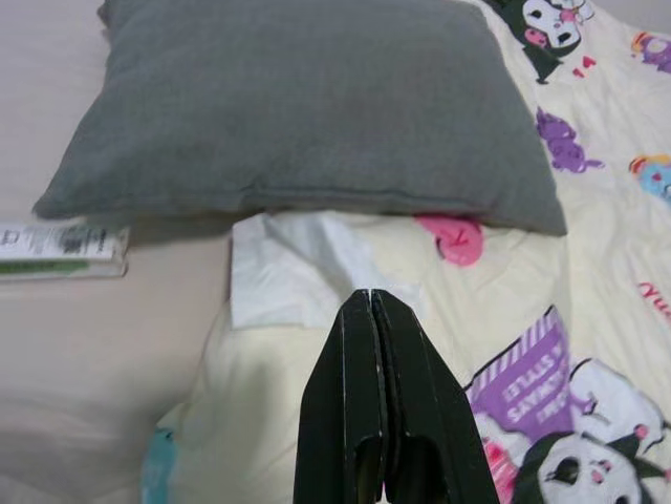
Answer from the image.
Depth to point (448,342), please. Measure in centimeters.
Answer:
Approximately 32.7cm.
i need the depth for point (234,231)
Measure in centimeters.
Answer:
Its depth is about 33.4cm.
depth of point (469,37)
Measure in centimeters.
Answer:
Approximately 42.5cm.
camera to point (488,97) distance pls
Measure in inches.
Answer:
I'd estimate 15.2in.
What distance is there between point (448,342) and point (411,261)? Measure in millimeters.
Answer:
69mm
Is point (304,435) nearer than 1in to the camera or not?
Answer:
No
